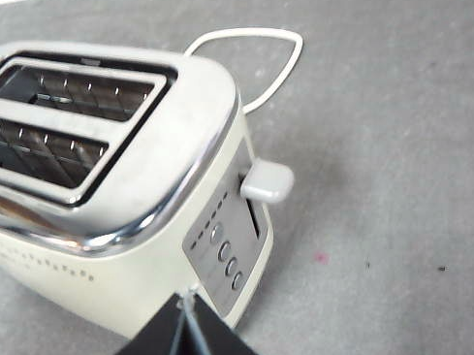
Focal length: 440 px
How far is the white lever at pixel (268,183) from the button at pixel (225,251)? 5.1 cm
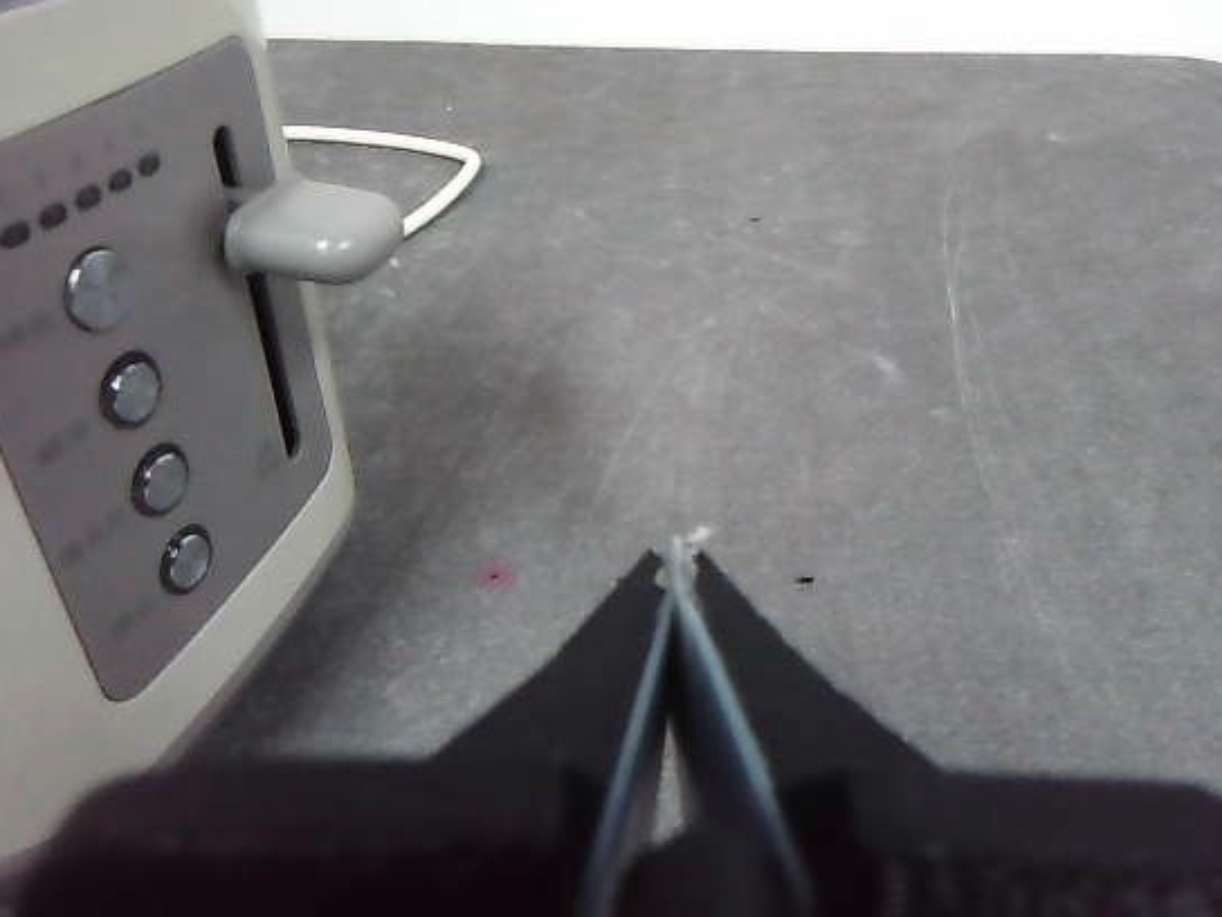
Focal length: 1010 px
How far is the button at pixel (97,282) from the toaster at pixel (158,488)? 4.2 cm
